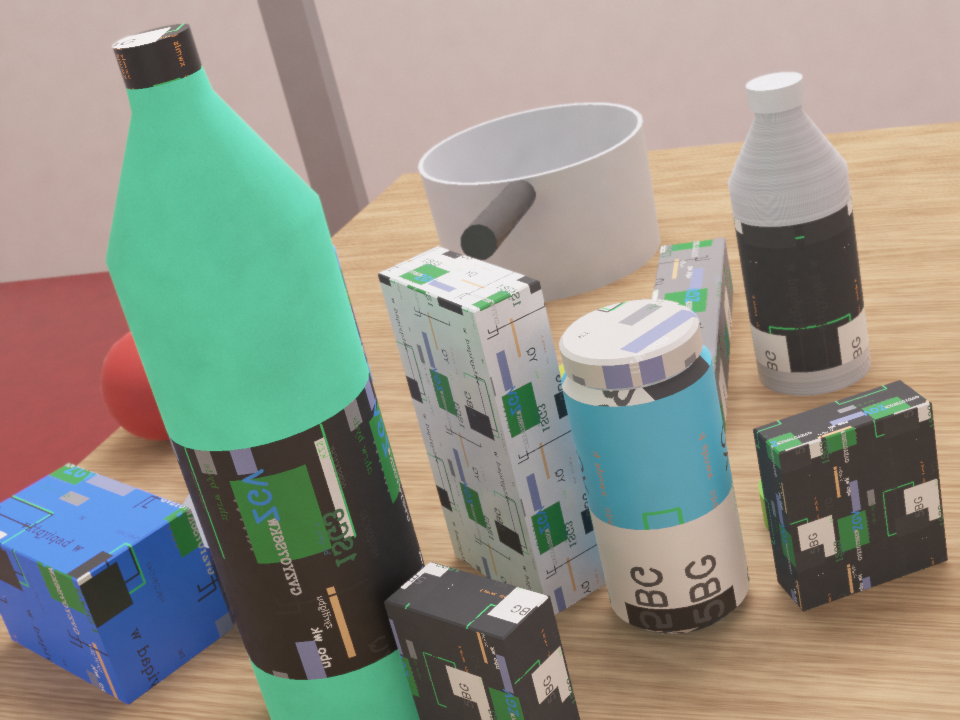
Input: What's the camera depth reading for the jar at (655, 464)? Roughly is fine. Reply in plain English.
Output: About 60 centimetres.
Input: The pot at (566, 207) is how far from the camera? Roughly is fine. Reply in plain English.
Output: About 99 centimetres.
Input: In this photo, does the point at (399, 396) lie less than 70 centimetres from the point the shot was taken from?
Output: Nope
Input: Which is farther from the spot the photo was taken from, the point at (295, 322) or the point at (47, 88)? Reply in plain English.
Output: The point at (47, 88), by depth.
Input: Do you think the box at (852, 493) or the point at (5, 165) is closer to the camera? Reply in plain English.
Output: The box at (852, 493), by the look of it.
